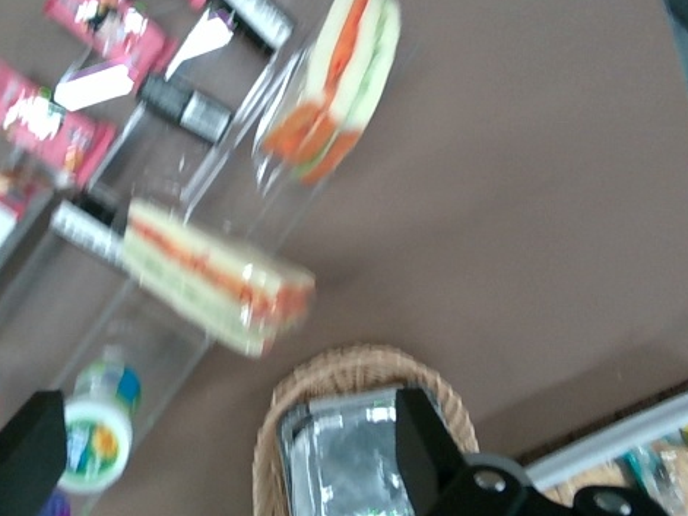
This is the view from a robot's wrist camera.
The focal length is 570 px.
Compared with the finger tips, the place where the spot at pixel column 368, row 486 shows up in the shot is lower.
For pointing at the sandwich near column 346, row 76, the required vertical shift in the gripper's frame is up.
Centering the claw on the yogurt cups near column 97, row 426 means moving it 10.5 centimetres to the left and 12.0 centimetres down.
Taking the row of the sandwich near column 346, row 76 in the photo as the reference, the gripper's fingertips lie below it.
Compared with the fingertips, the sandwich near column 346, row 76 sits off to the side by 5.5 centimetres to the right.
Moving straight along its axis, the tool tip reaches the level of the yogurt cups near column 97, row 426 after 19.7 centimetres.
